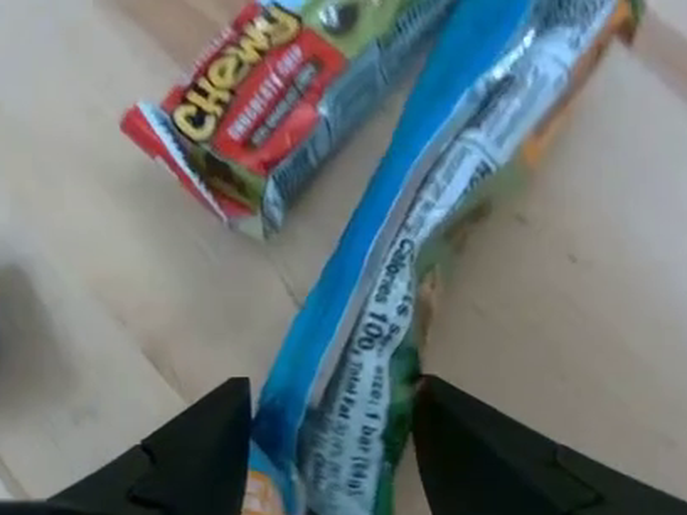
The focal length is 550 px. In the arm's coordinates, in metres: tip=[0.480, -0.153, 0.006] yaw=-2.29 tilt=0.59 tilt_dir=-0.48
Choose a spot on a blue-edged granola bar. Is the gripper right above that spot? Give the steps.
Blue-edged granola bar: pixel (416, 320)
Where the gripper would land: (335, 403)
Error right in the image ≈ 0.016 m
Error up in the image ≈ 0.013 m
Image right, in the arm's axes = (cos(yaw), sin(yaw)) = (cos(-2.29), sin(-2.29)) = (-0.659, -0.752)
Image up, in the arm's axes = (-sin(yaw), cos(yaw)) = (0.752, -0.659)
Move = error right × image right + error up × image up = 0.016 × (-0.659, -0.752) + 0.013 × (0.752, -0.659) = (-0.001, -0.021) m
Goal = tip + move = (0.480, -0.153) + (-0.001, -0.021) = (0.479, -0.174) m
Distance to move = √((-0.001)² + (-0.021)²) = 0.021 m
Lined up (within 0.02 m)? 0.021 ≥ 0.02, so no
